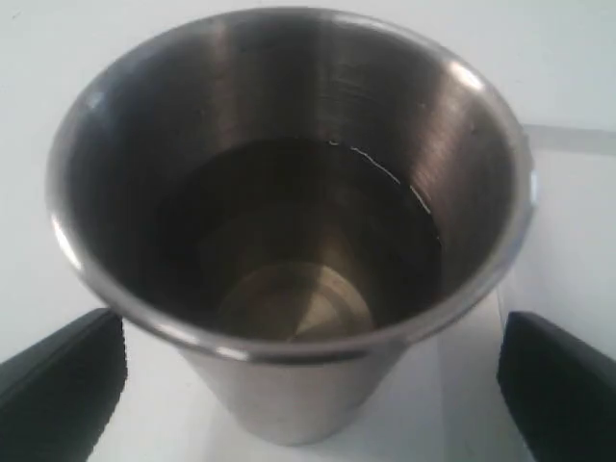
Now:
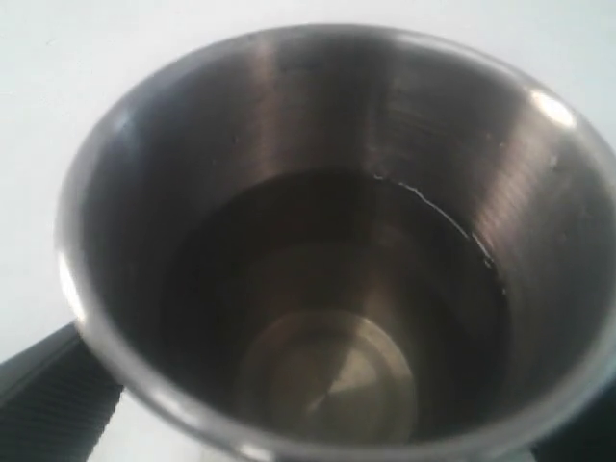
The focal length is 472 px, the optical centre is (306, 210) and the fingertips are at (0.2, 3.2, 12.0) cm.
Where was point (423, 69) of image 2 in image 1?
[364, 47]
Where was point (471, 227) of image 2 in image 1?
[411, 183]
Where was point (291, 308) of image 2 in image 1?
[261, 264]
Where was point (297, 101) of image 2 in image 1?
[255, 77]
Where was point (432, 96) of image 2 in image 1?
[373, 71]
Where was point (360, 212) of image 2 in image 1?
[318, 175]
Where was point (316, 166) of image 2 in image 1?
[275, 135]
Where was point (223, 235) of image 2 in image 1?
[194, 200]
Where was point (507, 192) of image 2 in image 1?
[439, 153]
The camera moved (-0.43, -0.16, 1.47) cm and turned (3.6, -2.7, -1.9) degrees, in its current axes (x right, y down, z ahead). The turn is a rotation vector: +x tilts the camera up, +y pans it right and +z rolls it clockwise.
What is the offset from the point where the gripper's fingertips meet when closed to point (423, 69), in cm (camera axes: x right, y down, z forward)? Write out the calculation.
Match in image 1: (364, 47)
Lens distortion: small
With the camera's turn undone = (364, 47) rotated by (-3.6, 2.7, 1.9) degrees = (390, 81)
Parallax in x = 390 - 423 = -33 px
Pixels from centre = 390 - 306 = 84 px
Depth = (focal length · move right - pixels from centre · move ahead) / parallax = (472 · (-0.43) - 84 · 1.47) / (-33) = (-202.96 - 123.48) / (-33) = -326.44 / (-33) = 9.9 cm
Right of the camera = (x - centre x) · depth / focal length = (423 - 306) · 9.9 / 472 = 2.5 cm
Down from the camera = (y - centre y) · depth / focal length = (69 - 210) · 9.9 / 472 = -3.0 cm
From the fingertips = (right, down, depth) - fingertips = (2.5, -3.0, 9.9) - (0.2, 3.2, 12.0) = (2.3, -6.2, -2.1) cm
Would closing now pinch that exact spot? no
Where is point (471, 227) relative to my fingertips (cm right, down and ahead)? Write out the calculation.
Match in image 1: (411, 183)
Lens distortion: small
With the camera's turn undone = (411, 183) rotated by (-3.6, 2.7, 1.9) degrees = (435, 216)
Parallax in x = 435 - 471 = -36 px
Pixels from centre = 435 - 306 = 129 px
Depth = (focal length · move right - pixels from centre · move ahead) / parallax = (472 · (-0.43) - 129 · 1.47) / (-36) = (-202.96 - 189.63) / (-36) = -392.59 / (-36) = 10.9 cm
Right of the camera = (x - centre x) · depth / focal length = (471 - 306) · 10.9 / 472 = 3.8 cm
Down from the camera = (y - centre y) · depth / focal length = (227 - 210) · 10.9 / 472 = 0.4 cm
From the fingertips = (right, down, depth) - fingertips = (3.8, 0.4, 10.9) - (0.2, 3.2, 12.0) = (3.6, -2.8, -1.1) cm
Would closing now pinch that exact spot? no
